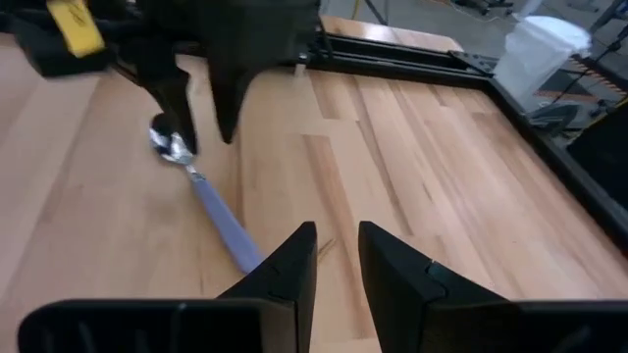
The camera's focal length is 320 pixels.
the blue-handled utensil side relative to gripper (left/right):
left
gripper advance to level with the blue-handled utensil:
0.168 metres
